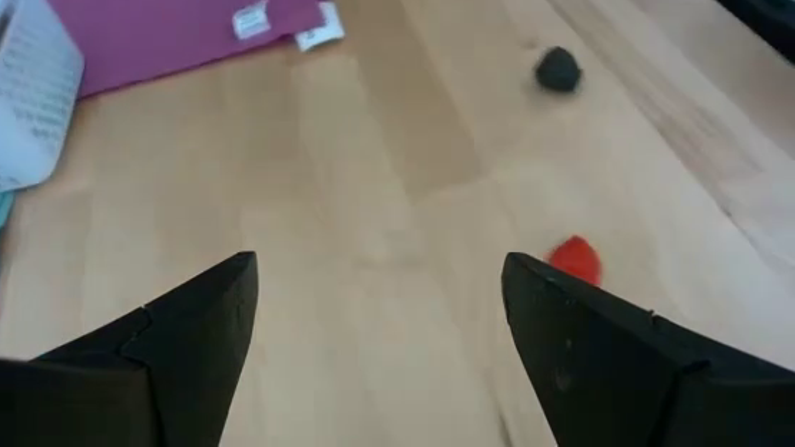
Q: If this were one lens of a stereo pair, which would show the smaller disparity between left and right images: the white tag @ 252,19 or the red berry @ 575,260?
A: the white tag
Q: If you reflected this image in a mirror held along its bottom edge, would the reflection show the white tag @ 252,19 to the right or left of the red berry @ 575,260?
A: left
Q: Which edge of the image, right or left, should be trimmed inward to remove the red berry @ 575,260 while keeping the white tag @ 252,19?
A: right
